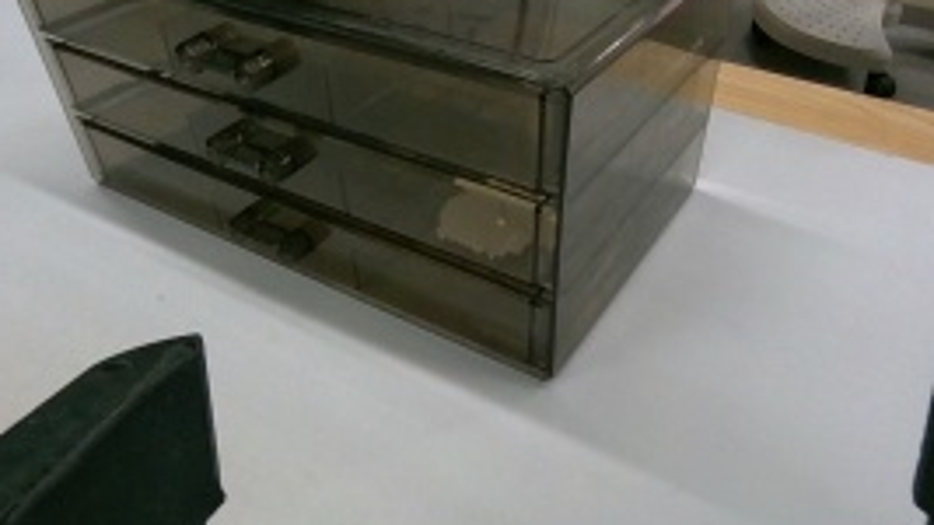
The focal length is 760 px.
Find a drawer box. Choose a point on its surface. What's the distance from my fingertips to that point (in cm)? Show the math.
Where the fingertips would meet: at (558, 355), depth ≈ 11.2 cm
Drawer box: at (390, 78), depth ≈ 21.0 cm
Ahead = object depth − fingertip depth = 21.0 − 11.2 = 9.8 cm
Right of the fingertips ≈ -3.9 cm
Down from the fingertips ≈ -7.0 cm
Total distance = √(ahead² + right² + down²) = √(9.8² + (-3.9)² + (-7.0)²) = 12.7 cm
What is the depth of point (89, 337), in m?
0.27
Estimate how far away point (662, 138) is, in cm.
26.0
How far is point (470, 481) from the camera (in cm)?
22.3
